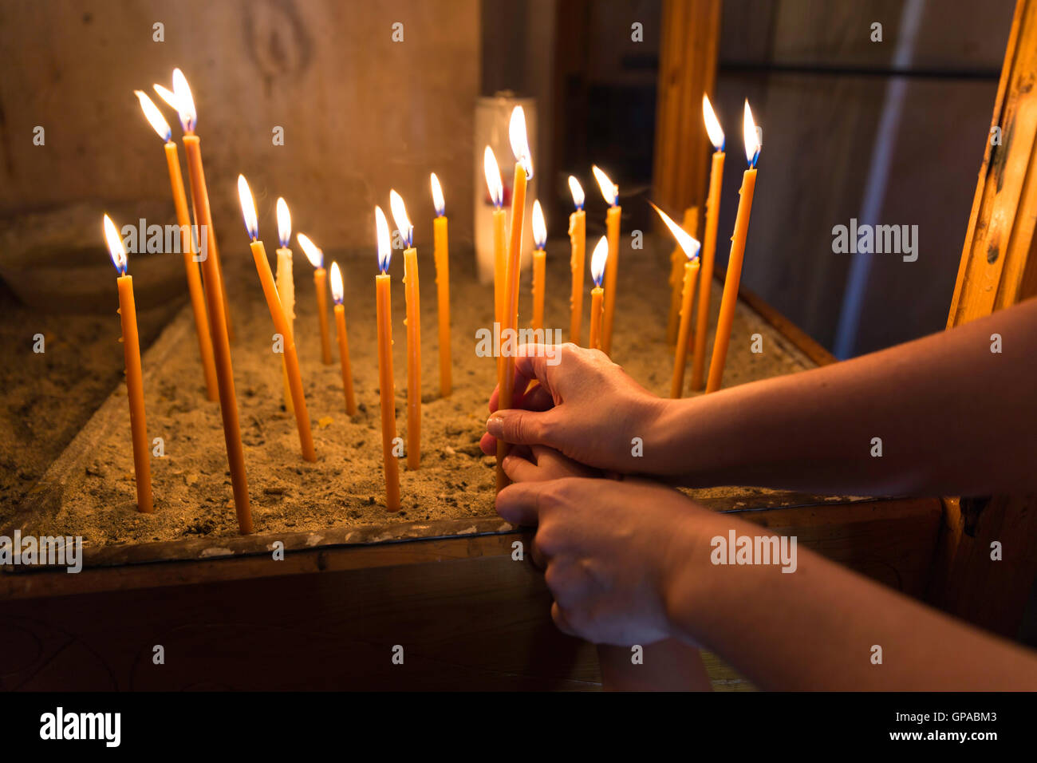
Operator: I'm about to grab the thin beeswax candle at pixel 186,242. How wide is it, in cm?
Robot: 0.8 cm.
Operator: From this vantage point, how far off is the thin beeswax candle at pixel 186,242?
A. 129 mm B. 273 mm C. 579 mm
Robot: C
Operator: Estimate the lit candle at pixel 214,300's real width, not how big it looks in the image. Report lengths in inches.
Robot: 0.4 in.
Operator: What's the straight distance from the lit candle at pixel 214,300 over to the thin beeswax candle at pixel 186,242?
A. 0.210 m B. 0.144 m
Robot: B
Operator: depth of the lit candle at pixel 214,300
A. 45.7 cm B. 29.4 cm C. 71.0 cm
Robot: A
